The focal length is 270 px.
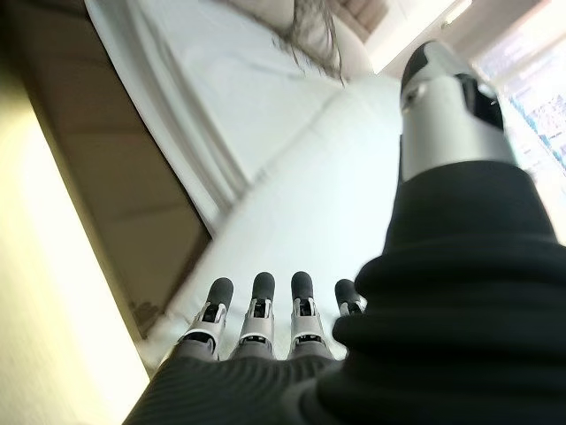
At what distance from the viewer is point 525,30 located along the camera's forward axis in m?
2.357

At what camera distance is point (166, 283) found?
18.11 inches

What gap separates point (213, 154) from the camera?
0.552 m

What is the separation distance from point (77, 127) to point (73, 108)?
0.049 m

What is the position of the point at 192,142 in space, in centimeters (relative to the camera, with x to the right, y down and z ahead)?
(-18.0, -15.1, 57.4)

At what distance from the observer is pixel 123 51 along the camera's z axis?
64.7 centimetres

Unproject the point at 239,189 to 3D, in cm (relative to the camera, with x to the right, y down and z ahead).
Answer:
(-7.4, -5.0, 52.7)

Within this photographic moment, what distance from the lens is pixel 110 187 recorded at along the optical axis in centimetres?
49.9

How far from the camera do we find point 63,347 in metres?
0.486

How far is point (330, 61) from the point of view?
126.6 cm

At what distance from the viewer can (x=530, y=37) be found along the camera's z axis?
234.3cm

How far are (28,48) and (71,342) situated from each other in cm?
58.4

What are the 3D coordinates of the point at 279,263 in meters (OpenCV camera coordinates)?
(0.004, 0.073, 0.403)

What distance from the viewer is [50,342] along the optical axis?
47.8cm

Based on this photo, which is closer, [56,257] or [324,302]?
[324,302]

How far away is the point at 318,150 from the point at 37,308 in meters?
0.614

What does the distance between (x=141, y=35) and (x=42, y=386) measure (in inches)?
28.03

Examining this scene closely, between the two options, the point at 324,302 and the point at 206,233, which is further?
the point at 206,233

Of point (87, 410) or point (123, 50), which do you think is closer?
point (87, 410)

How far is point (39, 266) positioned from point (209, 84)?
492 millimetres

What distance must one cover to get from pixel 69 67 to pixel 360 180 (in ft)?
2.186
